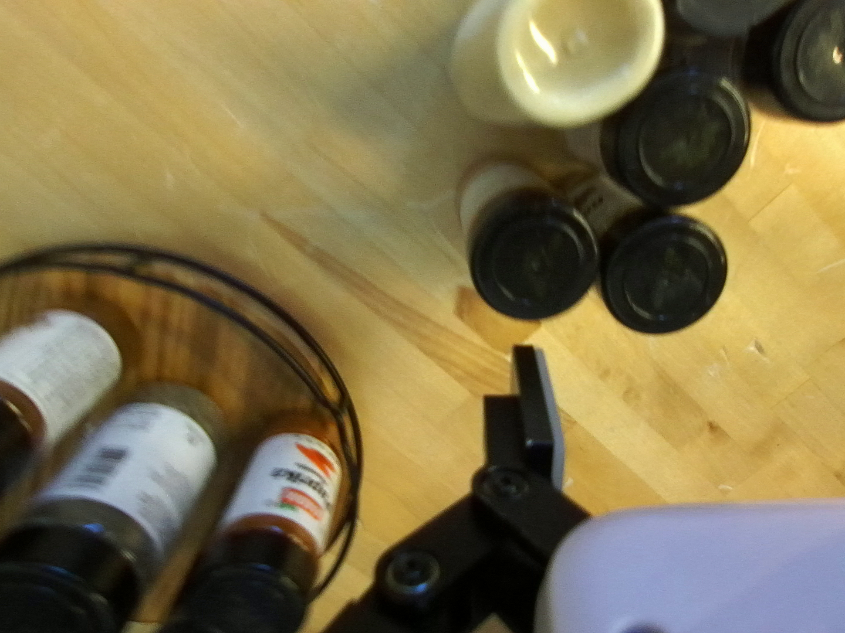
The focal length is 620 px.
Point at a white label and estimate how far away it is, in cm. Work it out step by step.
Location: (142, 466)
Endpoints: (85, 443), (192, 504)
Span in the image = sqrt((192 - 85)**2 + (504 - 443)**2) = 123 px
True span ~ 5.1 cm
Depth = focal length * true span / span in the image = 620 * 5.1 / 123 = 25.7 cm
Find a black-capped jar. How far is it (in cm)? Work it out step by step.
Location: (533, 247)
Endpoints: (467, 250), (588, 228)
Span in the image = sqrt((588 - 467)**2 + (250 - 228)**2) = 123 px
True span ~ 4.1 cm
Depth = focal length * true span / span in the image = 620 * 4.1 / 123 = 20.7 cm
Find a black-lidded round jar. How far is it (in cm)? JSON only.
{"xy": [826, 49], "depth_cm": 18.8}
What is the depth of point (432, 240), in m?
0.312
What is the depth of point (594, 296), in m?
0.329
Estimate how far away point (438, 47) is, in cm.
27.8
